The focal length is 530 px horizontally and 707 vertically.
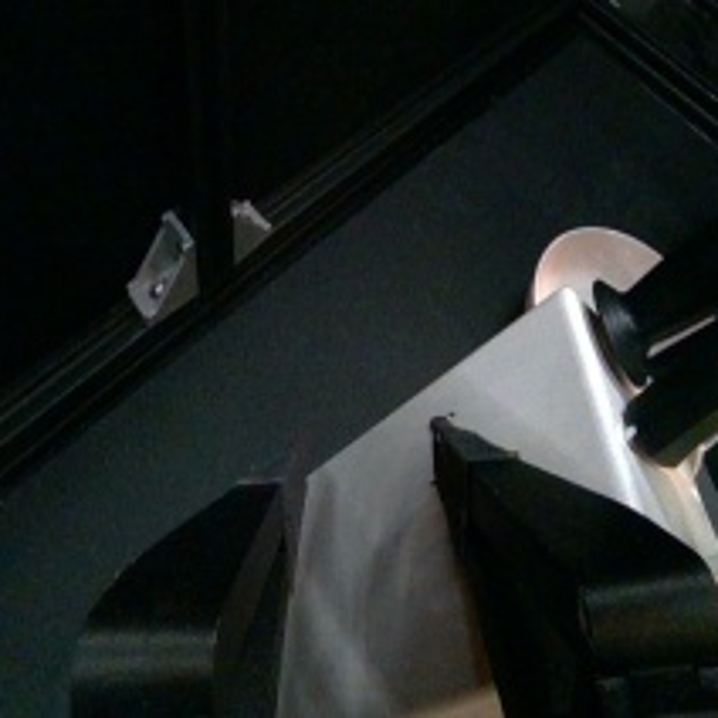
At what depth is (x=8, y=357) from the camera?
212mm

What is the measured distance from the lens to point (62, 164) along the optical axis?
0.19 metres

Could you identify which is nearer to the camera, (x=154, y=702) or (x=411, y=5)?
(x=154, y=702)

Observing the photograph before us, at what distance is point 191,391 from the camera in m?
0.25

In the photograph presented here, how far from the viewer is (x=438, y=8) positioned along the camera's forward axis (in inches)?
12.79

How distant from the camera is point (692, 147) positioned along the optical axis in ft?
1.38

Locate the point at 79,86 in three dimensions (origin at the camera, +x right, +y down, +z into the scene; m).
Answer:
(-0.095, -0.070, 0.181)

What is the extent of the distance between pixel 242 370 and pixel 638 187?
0.991 ft

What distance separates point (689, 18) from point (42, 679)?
2.164 ft

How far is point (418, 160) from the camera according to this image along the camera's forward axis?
0.35 m

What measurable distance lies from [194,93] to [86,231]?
6.0 centimetres

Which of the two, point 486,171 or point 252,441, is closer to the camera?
point 252,441

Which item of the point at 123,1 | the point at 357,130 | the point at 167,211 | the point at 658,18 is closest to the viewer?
the point at 123,1

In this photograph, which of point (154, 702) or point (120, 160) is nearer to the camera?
point (154, 702)

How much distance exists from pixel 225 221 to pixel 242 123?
35mm

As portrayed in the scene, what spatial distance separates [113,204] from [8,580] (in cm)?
11.8

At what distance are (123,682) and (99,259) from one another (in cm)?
18.4

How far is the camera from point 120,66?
18.8 centimetres

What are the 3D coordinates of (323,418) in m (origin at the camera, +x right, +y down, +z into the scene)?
(-0.017, 0.022, 0.257)

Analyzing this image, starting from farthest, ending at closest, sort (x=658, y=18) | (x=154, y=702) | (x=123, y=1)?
(x=658, y=18)
(x=123, y=1)
(x=154, y=702)

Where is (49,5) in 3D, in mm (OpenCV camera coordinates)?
(-94, -81, 161)

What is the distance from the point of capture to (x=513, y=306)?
1.018 ft

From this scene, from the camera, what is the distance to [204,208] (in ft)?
0.78
